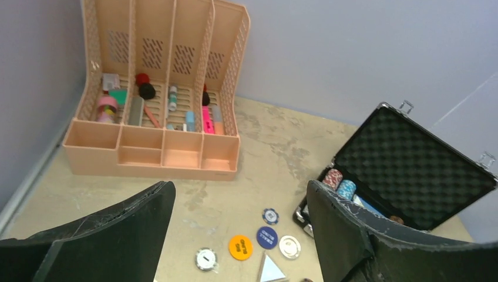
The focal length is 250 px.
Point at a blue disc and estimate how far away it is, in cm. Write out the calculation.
Pixel: (266, 237)
Opposite edges: (259, 229), (275, 245)
Apparent size = √((275 − 259)² + (245 − 229)²) = 23 px
Actual size ≈ 4.7 cm
Distance = focal length × actual size / apparent size = 250 × 4.7 / 23 = 51.1 cm
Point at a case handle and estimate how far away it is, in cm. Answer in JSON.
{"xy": [407, 103], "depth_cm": 57.8}
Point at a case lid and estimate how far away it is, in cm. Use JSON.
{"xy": [417, 179], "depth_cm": 61.0}
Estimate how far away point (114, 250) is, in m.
0.084
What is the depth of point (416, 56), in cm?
73.5
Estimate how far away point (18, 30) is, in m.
0.405
